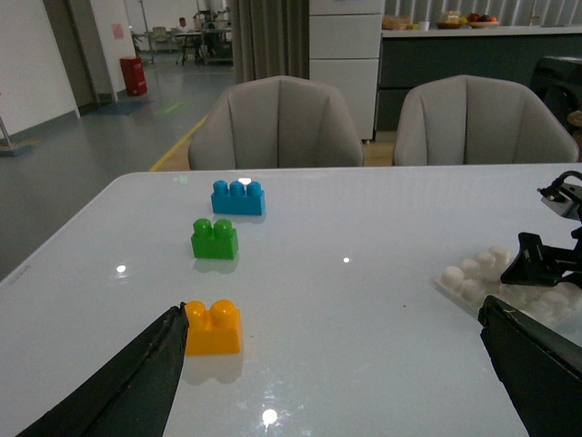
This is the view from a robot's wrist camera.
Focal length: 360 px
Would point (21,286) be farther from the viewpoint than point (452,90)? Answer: No.
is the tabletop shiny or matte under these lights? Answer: shiny, with bright light reflections
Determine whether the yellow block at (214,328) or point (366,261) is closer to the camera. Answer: yellow block at (214,328)
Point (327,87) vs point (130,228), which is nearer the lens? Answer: point (130,228)
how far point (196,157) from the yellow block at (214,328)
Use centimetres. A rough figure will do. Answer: 71
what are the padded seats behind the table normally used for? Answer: they're for people to sit on.
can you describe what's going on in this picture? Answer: a glossy white table has a few colorful toy-style pieces on it, plus a pale knobbly piece off to the right with a black gripper-like thing over it. two dark gripper fingers poke in from the bottom corners. behind the table there are padded chairs and a room with a counter and cabinets.
